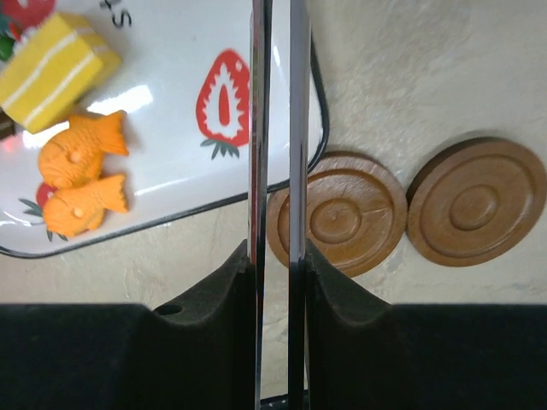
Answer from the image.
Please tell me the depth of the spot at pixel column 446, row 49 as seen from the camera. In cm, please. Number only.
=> 21.5
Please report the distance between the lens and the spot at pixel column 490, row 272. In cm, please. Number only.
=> 30.5
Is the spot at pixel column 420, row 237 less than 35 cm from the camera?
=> yep
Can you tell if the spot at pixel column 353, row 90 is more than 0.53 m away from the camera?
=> nope
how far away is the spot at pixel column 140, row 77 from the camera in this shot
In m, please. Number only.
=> 0.208
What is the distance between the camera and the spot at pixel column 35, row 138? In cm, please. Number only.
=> 22.1
